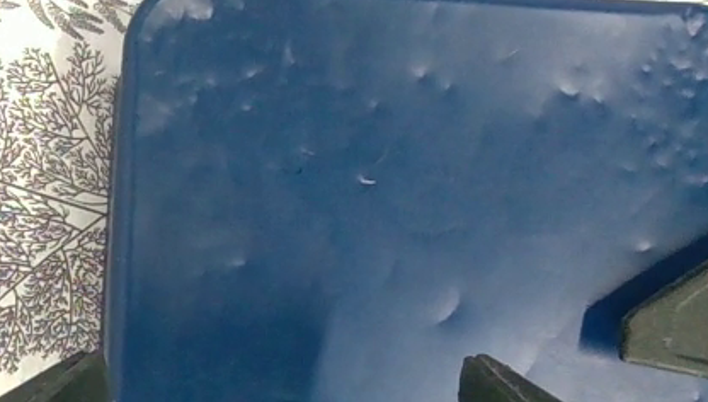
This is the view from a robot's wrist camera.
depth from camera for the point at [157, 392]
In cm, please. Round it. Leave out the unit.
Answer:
17
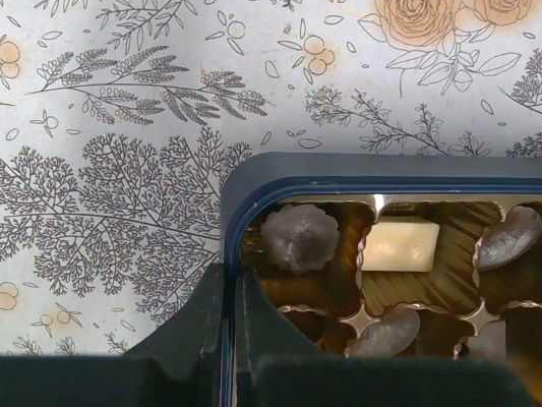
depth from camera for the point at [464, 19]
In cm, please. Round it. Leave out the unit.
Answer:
21
